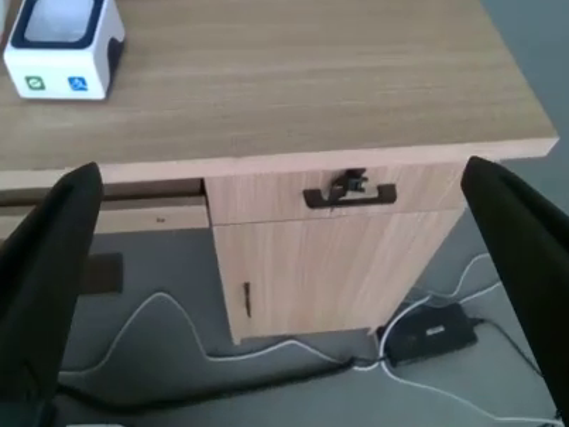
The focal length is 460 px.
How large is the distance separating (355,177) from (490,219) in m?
0.41

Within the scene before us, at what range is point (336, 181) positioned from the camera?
0.53 metres

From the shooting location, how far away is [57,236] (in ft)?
0.30

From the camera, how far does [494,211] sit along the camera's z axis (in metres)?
0.11

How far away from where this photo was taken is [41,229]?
0.09 metres

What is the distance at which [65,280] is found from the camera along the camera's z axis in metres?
0.10

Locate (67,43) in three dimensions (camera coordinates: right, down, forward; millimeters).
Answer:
(-209, -164, 423)

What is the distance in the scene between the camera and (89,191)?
0.11 meters

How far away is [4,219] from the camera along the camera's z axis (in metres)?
0.49

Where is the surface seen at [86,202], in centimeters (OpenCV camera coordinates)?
(-4.8, -0.3, 10.8)

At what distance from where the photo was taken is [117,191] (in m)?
0.50

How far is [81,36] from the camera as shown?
0.45 metres

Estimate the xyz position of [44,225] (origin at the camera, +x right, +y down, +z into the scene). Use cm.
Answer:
(-5.0, 0.2, 9.2)
